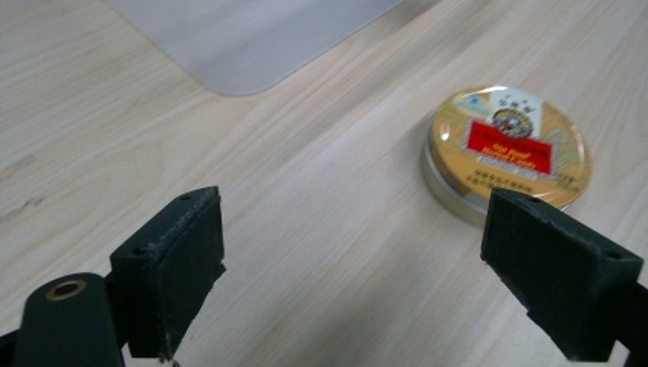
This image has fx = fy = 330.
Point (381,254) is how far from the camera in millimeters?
Point (381,254) sits about 146 mm away.
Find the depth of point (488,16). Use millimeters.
Somewhere near 237 mm.
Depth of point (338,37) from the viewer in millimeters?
Its depth is about 219 mm.
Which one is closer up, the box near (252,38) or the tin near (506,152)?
The nearer one is the tin.
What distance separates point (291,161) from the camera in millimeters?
168 mm or so.
